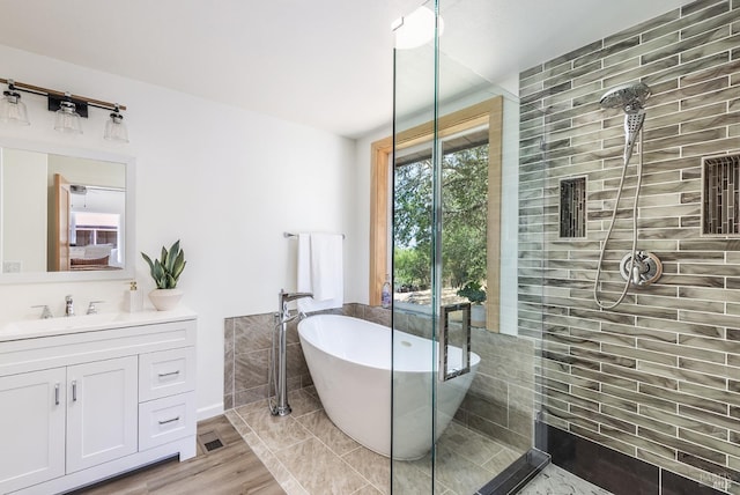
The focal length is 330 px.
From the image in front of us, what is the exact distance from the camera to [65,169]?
2008mm

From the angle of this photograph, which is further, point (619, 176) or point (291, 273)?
point (291, 273)

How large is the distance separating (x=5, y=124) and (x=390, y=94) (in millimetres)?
2311

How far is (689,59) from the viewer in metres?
1.42

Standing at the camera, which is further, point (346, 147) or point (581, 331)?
point (346, 147)

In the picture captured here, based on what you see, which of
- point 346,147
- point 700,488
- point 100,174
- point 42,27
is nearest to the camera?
point 700,488

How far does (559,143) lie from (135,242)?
2710 millimetres

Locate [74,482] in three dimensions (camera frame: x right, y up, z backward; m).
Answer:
(-1.51, -1.21, -1.68)

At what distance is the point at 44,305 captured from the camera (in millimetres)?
1941

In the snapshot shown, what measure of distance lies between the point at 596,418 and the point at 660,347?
50 centimetres

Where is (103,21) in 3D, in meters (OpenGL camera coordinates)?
(-1.32, 1.12, -1.63)

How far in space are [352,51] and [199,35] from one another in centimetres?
81

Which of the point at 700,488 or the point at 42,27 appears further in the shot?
the point at 42,27

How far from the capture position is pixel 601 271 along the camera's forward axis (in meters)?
1.69

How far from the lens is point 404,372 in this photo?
1.55 m

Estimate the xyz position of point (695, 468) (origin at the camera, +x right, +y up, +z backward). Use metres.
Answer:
(1.40, -0.95, -1.41)

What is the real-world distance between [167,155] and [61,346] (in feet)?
4.38

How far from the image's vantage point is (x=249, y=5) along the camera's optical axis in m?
1.51

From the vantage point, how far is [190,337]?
202 cm

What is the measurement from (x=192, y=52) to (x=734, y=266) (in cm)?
282

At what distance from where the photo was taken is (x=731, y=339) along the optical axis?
1.33 meters

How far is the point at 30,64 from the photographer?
1.90 metres

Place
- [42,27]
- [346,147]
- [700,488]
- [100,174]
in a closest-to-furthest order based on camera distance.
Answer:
[700,488] < [42,27] < [100,174] < [346,147]
